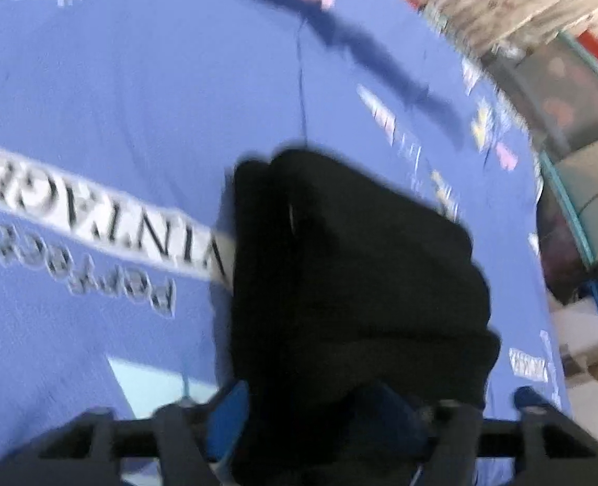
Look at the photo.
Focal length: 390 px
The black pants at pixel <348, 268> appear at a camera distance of 0.183 m.
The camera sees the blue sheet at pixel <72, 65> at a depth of 0.206 m.
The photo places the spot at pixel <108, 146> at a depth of 0.202 m.
